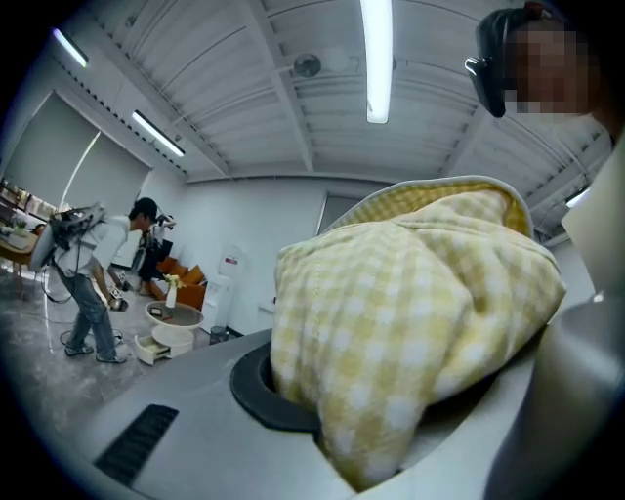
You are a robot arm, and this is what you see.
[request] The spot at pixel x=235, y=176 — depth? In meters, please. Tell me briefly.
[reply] Roughly 2.61 m from the viewpoint.
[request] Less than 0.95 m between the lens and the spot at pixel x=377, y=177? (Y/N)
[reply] N
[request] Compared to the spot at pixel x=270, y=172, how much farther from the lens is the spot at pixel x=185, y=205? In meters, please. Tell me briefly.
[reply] About 0.55 m further away.
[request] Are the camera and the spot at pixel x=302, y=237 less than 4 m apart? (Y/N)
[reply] Y
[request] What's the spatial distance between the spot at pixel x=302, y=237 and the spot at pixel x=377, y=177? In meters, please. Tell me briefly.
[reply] Just about 1.43 m.
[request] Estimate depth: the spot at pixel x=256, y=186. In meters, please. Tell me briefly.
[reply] Roughly 2.61 m from the viewpoint.
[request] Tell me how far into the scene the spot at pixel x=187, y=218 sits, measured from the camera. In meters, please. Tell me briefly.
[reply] Maybe 2.81 m.
